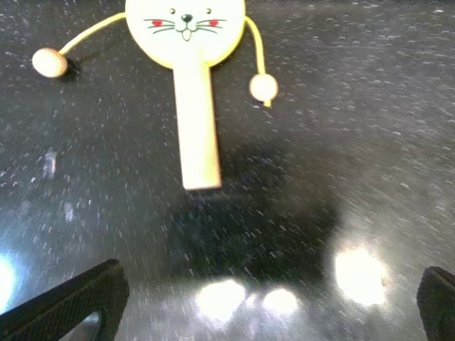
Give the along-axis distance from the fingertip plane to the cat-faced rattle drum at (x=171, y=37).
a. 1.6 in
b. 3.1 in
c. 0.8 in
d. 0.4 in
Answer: b
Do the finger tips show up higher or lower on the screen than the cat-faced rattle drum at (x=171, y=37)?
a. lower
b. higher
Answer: a
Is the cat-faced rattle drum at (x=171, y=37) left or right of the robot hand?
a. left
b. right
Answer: a
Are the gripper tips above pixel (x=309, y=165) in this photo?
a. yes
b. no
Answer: b
